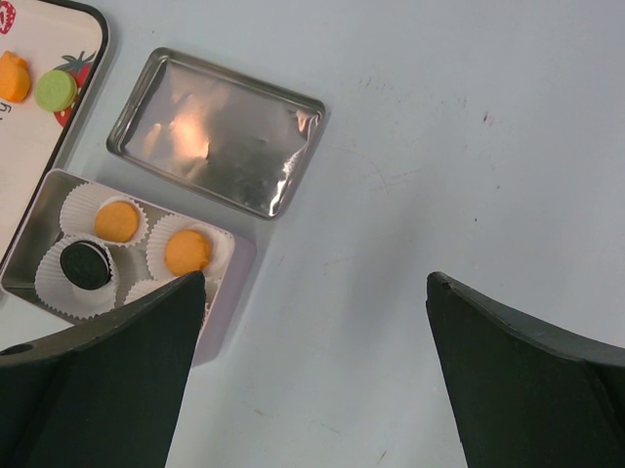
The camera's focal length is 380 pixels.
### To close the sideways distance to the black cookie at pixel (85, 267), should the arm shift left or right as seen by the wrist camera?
Left

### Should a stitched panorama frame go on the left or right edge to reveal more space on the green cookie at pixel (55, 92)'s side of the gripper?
Left

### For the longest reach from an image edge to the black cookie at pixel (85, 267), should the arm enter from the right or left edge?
Right

